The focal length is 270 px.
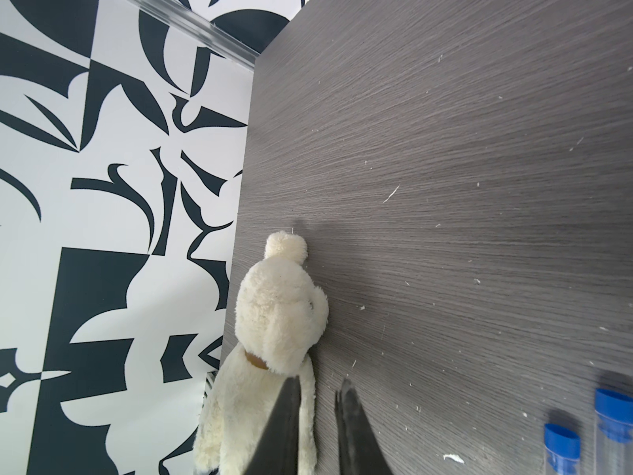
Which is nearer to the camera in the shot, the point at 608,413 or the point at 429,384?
the point at 608,413

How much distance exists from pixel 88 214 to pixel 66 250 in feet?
0.222

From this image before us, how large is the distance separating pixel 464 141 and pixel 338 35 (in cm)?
27.7

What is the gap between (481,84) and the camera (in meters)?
0.214

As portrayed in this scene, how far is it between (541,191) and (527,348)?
9.9 cm

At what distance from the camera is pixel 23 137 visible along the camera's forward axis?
0.458 meters

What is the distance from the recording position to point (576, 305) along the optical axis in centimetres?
15.3

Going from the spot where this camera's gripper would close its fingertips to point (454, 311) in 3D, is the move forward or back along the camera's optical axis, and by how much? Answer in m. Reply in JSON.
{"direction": "forward", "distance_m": 0.115}

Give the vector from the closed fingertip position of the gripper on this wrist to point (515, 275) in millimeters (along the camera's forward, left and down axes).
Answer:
(84, -135, -26)

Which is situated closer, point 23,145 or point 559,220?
point 559,220

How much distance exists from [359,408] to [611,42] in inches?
9.56

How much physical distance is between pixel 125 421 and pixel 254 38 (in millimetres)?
814

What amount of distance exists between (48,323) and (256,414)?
0.454m

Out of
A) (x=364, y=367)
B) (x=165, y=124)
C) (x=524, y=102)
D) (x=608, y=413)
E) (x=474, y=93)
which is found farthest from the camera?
(x=165, y=124)

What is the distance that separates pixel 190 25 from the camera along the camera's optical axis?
0.582 meters

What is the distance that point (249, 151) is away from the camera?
62.2 centimetres

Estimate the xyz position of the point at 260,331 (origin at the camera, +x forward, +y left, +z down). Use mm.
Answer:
(268, 55, 88)

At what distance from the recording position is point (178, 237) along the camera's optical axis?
0.601 metres

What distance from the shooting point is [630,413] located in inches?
4.96

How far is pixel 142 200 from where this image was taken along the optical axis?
0.559 m

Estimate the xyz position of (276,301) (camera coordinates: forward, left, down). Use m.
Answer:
(0.266, 0.039, 0.060)

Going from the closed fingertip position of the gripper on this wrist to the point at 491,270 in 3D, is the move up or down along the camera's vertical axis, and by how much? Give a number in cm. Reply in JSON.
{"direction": "up", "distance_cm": 2.9}

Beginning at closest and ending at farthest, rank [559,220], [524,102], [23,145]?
[559,220]
[524,102]
[23,145]

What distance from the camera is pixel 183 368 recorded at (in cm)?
61.5

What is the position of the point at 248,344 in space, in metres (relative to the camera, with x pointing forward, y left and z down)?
(0.285, 0.072, 0.106)

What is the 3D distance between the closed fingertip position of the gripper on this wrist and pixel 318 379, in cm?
26.6

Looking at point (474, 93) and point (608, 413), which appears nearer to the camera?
point (608, 413)
